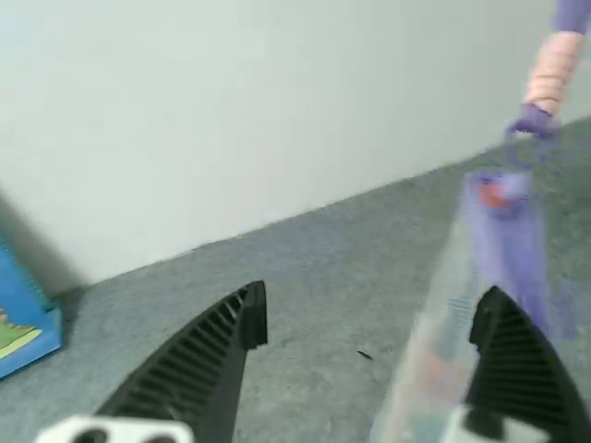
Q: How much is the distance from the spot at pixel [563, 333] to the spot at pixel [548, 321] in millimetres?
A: 15 millimeters
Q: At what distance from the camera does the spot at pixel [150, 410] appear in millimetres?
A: 81 millimeters
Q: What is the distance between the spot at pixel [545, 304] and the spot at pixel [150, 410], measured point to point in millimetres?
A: 382 millimeters
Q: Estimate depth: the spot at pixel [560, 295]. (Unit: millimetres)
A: 370 millimeters
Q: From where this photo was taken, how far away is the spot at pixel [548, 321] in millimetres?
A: 354 millimeters
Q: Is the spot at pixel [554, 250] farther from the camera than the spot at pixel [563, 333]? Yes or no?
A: yes
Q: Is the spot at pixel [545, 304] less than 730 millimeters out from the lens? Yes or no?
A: yes
